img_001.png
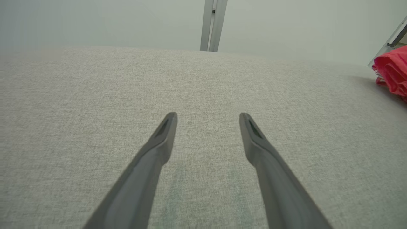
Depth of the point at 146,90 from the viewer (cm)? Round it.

21 cm

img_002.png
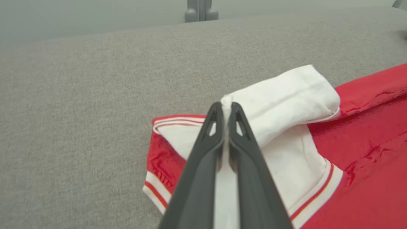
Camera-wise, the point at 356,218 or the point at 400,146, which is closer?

the point at 356,218

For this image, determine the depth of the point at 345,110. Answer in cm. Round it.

21 cm

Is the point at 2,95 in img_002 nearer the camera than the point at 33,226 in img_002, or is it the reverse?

the point at 33,226 in img_002

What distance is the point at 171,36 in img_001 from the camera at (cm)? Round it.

61 cm

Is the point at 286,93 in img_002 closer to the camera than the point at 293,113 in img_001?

yes

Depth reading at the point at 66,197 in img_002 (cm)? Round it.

19 cm

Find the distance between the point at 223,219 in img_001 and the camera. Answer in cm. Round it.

12 cm

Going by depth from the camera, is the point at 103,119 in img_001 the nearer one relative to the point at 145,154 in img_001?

no

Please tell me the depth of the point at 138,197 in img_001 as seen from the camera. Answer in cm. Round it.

6 cm

